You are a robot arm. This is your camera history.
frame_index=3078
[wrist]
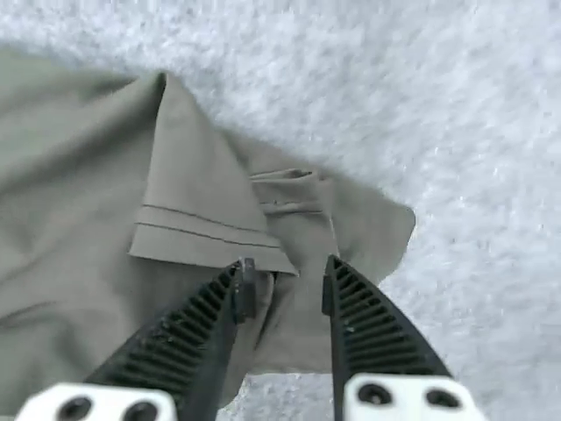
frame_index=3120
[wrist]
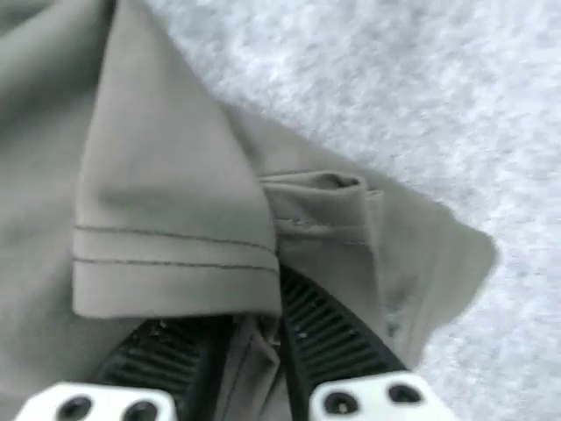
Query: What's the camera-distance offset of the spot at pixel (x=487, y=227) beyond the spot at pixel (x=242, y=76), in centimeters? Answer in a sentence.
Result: My estimate is 5.5 cm.
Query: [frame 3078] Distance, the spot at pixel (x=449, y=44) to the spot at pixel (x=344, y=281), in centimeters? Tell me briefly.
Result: Roughly 18.2 cm in a straight line.
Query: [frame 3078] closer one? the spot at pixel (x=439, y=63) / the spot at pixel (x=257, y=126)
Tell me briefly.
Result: The spot at pixel (x=257, y=126), by the look of it.
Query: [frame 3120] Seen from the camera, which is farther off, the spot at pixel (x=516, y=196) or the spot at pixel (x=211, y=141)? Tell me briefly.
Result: Looks like the spot at pixel (x=516, y=196).
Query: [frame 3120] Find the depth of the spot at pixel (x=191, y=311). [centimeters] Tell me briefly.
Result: 10.0 cm.
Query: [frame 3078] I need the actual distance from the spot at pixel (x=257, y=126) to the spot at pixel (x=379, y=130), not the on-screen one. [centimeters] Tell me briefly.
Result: Roughly 7.2 cm in a straight line.
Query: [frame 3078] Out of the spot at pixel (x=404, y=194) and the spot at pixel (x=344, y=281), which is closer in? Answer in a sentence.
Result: I'd say the spot at pixel (x=344, y=281).
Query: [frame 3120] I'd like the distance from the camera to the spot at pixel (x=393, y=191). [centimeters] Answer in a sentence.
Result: The depth is 14.5 cm.
